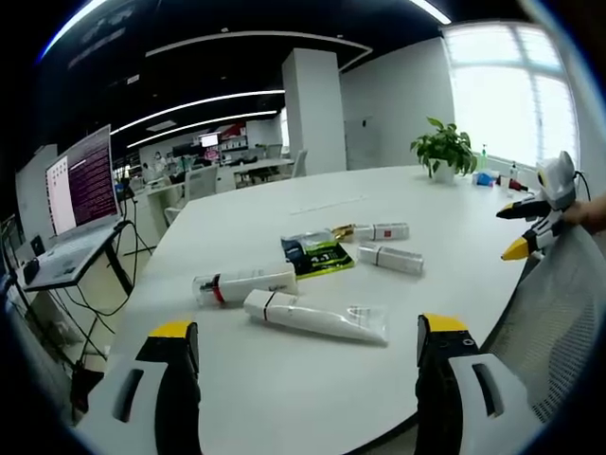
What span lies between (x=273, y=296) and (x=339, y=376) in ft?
0.45

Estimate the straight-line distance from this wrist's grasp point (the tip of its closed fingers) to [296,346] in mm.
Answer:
127

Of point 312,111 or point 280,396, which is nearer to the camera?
point 280,396

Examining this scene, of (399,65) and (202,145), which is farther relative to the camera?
(202,145)

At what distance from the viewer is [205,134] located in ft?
16.74

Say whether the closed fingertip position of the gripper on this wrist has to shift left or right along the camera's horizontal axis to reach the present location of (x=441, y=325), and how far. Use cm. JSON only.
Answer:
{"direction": "right", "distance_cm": 6.9}

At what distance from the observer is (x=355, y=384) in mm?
154

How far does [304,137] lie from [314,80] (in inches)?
41.23

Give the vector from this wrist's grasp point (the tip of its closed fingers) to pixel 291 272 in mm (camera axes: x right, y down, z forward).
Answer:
(-21, 18, 169)

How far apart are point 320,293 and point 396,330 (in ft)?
0.42

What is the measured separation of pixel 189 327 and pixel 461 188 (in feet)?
3.79

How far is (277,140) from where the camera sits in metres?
6.04

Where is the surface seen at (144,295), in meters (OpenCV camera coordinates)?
(-0.333, 0.140, 0.291)

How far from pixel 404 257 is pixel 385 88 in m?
3.54

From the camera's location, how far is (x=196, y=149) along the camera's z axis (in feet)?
15.43

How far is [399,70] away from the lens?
87.11 inches

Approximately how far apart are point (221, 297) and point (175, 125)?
6559 millimetres

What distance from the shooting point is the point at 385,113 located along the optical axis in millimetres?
2821

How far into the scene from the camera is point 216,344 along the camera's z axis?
0.690 ft

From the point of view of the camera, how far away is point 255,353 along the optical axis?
0.662 ft

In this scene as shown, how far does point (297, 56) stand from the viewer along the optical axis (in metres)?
2.38

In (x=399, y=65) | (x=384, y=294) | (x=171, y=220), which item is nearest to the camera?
(x=384, y=294)

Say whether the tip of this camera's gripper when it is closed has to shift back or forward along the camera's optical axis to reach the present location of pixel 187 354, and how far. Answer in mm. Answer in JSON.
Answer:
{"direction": "back", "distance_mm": 62}

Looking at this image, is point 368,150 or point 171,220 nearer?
point 171,220

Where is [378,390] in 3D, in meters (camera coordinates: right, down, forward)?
(0.072, 0.165, 0.142)

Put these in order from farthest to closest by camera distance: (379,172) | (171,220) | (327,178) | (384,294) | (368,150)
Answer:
(368,150) > (171,220) > (379,172) > (327,178) > (384,294)

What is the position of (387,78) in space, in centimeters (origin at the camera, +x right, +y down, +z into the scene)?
(136.6, -250.5, 248.3)
